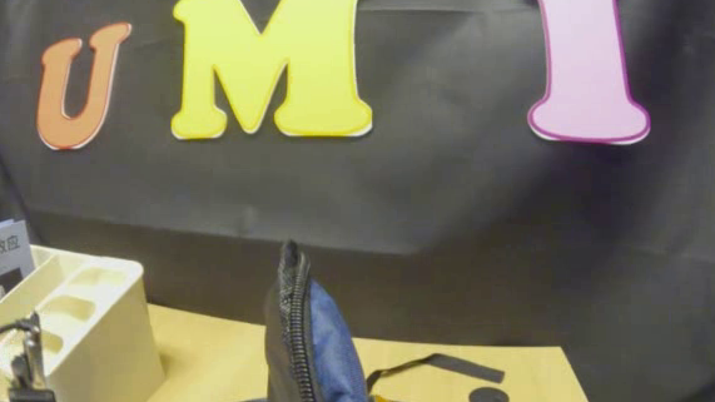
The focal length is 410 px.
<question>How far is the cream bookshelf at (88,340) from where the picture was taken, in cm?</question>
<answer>Looks like 33.5 centimeters.</answer>
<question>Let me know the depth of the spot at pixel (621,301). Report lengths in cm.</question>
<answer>Roughly 49.7 centimeters from the viewpoint.</answer>
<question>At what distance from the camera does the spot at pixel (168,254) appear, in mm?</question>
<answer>Looks like 668 millimeters.</answer>
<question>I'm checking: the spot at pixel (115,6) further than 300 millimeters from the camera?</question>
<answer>yep</answer>
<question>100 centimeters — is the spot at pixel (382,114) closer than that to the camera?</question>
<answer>yep</answer>
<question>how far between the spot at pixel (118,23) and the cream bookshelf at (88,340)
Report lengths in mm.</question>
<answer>Looks like 693 millimeters.</answer>
